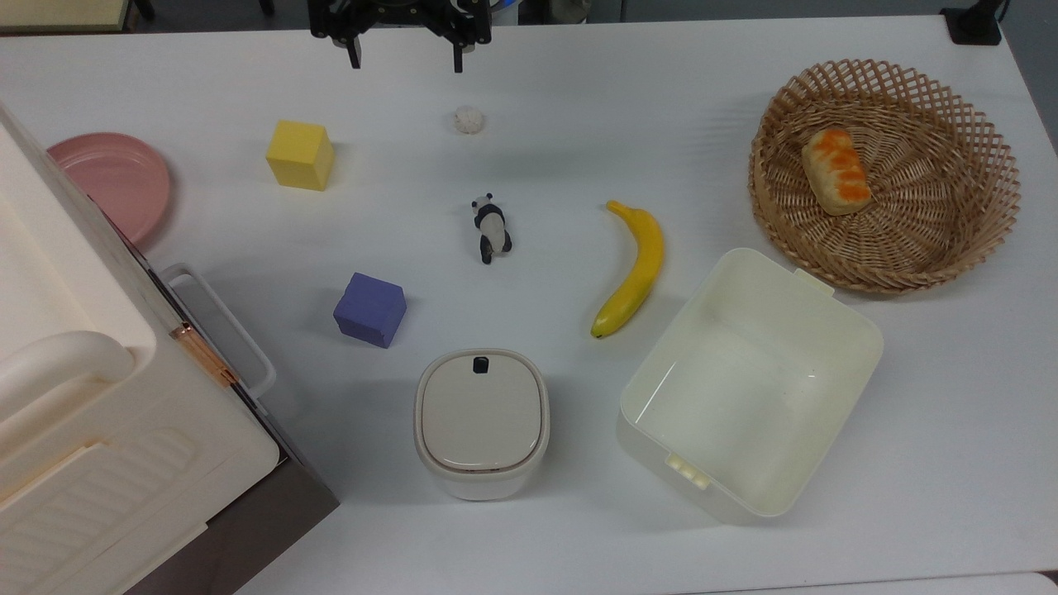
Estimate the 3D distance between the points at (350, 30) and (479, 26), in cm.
11.0
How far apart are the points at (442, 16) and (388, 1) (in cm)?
7.7
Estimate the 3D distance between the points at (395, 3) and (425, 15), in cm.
4.3
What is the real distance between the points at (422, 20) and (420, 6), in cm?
1.2
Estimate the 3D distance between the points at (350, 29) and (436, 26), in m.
0.075
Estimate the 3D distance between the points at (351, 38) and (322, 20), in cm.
3.6
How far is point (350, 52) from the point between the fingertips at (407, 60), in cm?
5.4
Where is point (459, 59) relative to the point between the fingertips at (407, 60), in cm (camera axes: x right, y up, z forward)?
5.1, -0.5, -1.9
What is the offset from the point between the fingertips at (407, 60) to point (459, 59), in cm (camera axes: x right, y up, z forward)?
5.1, -0.5, -2.1
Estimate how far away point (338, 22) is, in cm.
62.8
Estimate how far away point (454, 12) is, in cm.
62.9
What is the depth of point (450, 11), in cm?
62.5
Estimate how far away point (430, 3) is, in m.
0.593
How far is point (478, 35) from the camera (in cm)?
62.7
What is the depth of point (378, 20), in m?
0.601
